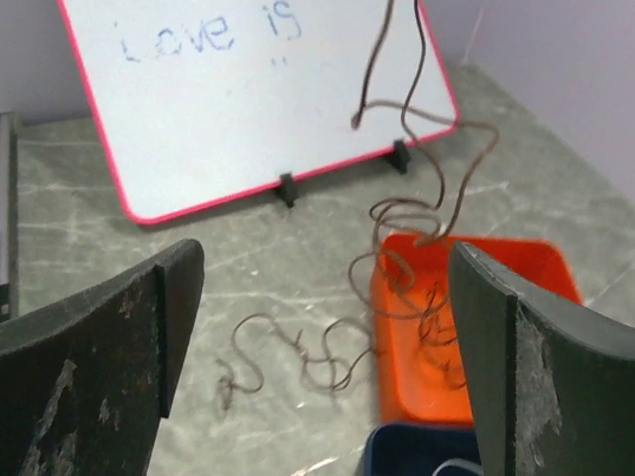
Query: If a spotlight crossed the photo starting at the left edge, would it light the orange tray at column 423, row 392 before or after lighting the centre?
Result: After
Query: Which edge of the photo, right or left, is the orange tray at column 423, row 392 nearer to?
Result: Right
